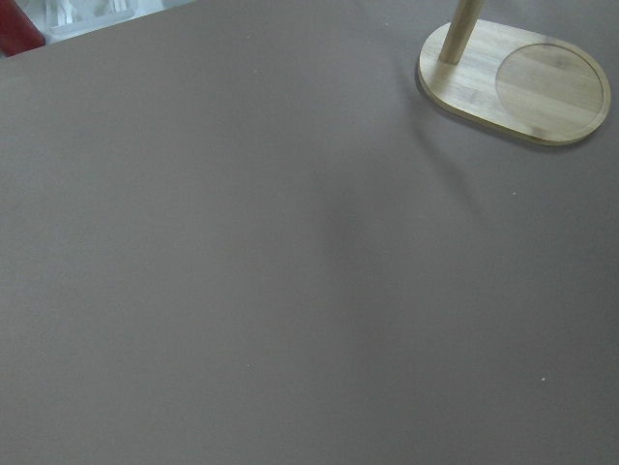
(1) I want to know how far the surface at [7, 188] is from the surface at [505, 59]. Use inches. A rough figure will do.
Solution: Just about 23 inches.
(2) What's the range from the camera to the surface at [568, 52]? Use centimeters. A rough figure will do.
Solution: Roughly 52 centimeters.
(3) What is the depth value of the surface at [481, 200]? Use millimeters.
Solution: Approximately 481 millimeters.
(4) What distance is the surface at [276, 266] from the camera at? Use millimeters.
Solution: Roughly 467 millimeters from the viewpoint.
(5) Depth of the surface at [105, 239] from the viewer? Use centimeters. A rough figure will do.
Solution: I'd estimate 48 centimeters.
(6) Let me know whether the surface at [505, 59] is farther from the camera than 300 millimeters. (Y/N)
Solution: Y
